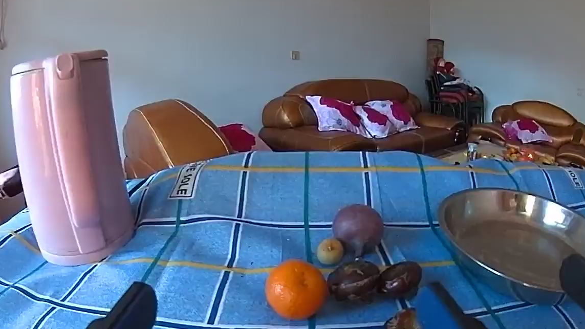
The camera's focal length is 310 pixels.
Question: I'm curious how wide the large orange at 295,285 is.
Answer: 4.5 cm

Question: The steel bowl or the pink jug: which one is nearer the camera?
Answer: the pink jug

